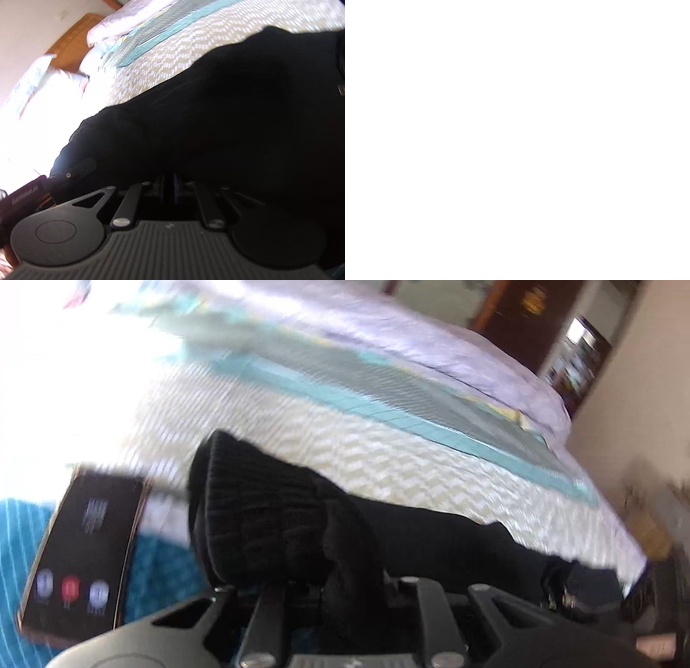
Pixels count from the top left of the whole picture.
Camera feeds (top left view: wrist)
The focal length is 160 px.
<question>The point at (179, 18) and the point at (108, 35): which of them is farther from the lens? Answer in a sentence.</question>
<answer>It would be the point at (108, 35).</answer>
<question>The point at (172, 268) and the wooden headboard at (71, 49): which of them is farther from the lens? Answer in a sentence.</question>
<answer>It would be the wooden headboard at (71, 49).</answer>
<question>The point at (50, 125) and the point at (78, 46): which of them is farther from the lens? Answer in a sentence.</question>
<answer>It would be the point at (78, 46).</answer>
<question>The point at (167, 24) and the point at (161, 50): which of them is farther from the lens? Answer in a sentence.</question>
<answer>It would be the point at (167, 24).</answer>
